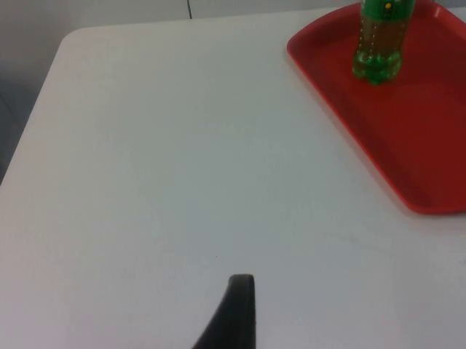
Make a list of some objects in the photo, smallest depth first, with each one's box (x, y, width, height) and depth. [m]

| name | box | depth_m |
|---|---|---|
| red tray | [288, 0, 178, 214] | 0.542 |
| green bottle | [353, 0, 62, 84] | 0.573 |

